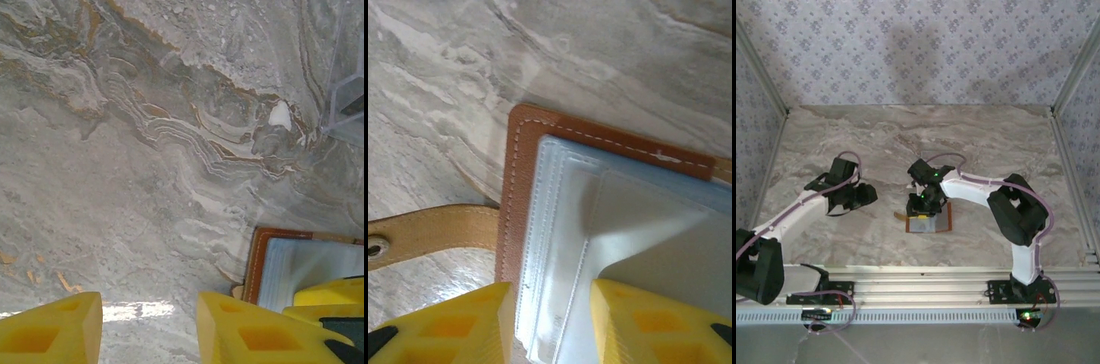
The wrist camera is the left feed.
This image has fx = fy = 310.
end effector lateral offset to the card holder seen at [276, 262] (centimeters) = right by 8.8
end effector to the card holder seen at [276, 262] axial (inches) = 4.1
